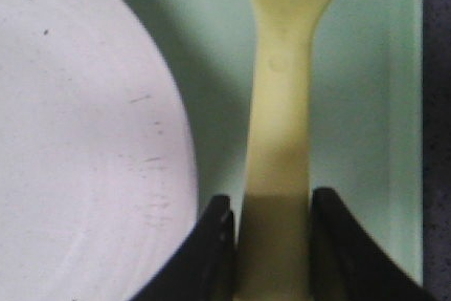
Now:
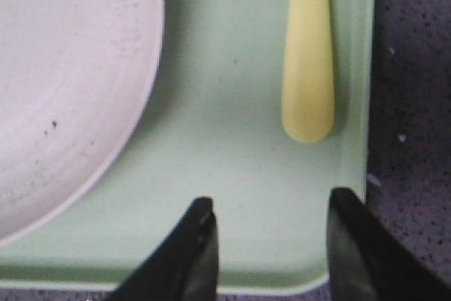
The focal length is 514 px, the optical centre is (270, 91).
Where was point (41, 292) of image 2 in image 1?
out of view
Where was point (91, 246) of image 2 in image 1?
out of view
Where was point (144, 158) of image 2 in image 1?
out of view
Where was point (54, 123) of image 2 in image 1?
out of view
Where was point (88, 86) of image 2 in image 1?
[111, 258]
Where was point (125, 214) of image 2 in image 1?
out of view
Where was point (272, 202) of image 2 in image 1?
out of view
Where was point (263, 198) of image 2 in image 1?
out of view
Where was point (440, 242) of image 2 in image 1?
out of view
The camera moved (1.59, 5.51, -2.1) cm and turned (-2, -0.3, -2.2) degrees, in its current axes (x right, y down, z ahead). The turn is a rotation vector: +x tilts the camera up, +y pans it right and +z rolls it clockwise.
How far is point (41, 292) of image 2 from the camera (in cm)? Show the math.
Match in image 1: out of view, so can't triangulate
Depth ≈ 22.4 cm
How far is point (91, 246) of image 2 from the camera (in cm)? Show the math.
Match in image 1: out of view, so can't triangulate
Depth ≈ 22.1 cm
